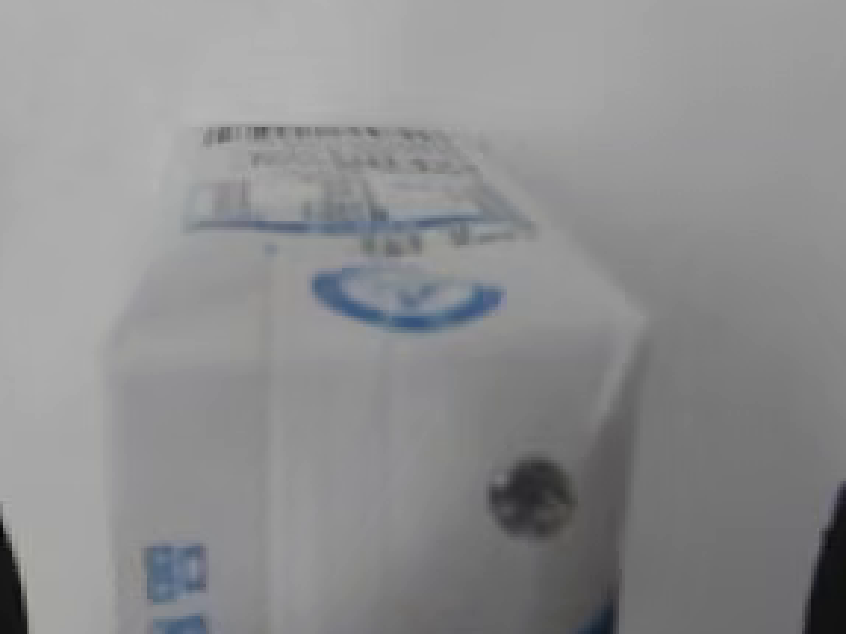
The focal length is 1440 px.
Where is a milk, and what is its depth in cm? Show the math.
Position in the image: (346, 396)
Opposite edges: (119, 597), (620, 597)
Span in the image = 620 - 119 = 501 px
Actual span ≈ 3.5 cm
Depth = focal length × actual span / span in the image = 1440 × 3.5 / 501 = 10.1 cm
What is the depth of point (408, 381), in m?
0.094
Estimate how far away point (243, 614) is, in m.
0.098
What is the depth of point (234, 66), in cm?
19.4
